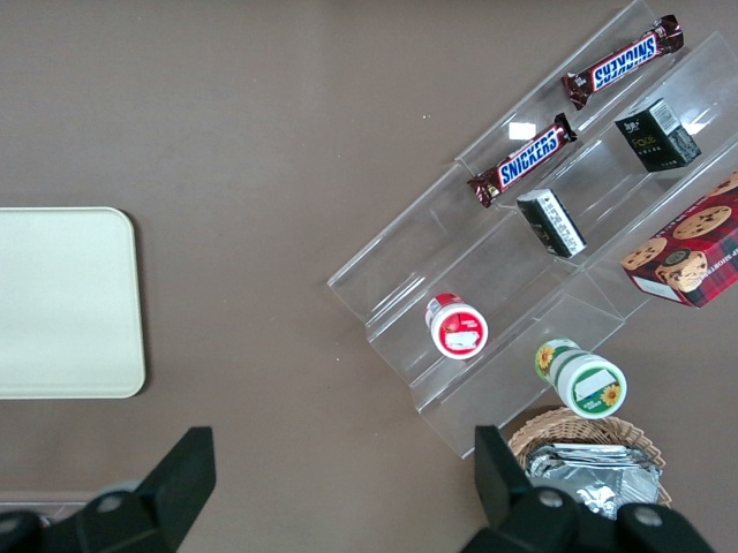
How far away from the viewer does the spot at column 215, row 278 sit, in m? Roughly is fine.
Roughly 0.62 m.
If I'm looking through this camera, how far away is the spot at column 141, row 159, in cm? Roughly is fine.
Roughly 60 cm.
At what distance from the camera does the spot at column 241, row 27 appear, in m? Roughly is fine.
Roughly 0.57 m.
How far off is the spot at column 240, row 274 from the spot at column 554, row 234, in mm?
Roughly 399 mm.
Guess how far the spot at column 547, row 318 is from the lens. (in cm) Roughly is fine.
Roughly 50 cm.
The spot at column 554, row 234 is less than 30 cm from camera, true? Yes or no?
No.
